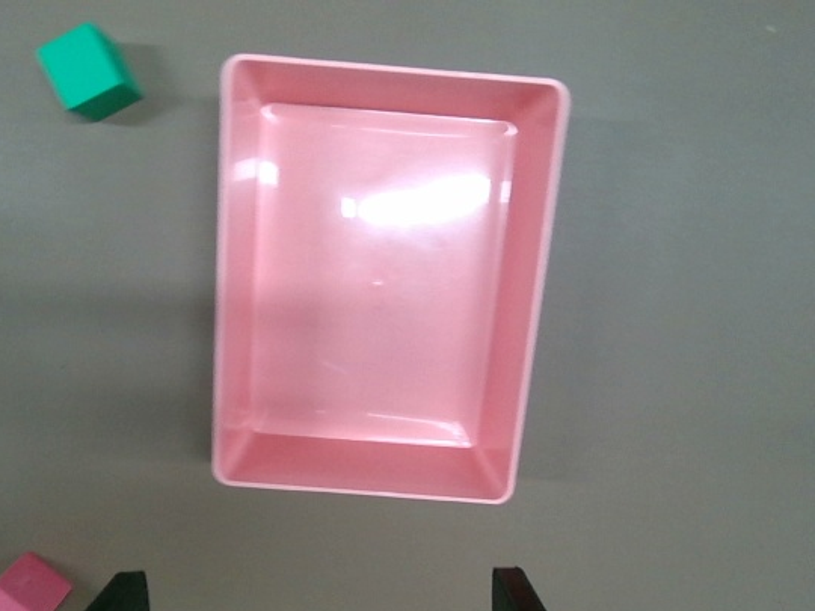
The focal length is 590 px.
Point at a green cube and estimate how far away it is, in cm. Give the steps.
Location: (89, 71)
Opposite edges: (55, 92), (121, 56)
Size in pixels = sqrt((121 - 55)^2 + (92 - 56)^2) = 75 px
True size ≈ 5.9 cm
Distance from the camera = focal length * true size / size in pixels = 590 * 5.9 / 75 = 46.4 cm
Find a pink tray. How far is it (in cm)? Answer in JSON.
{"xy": [535, 285], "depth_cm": 43.9}
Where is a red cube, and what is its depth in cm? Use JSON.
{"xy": [12, 601], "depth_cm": 54.2}
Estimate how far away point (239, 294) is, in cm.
48.5
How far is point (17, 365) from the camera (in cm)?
55.1
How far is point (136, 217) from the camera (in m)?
0.519
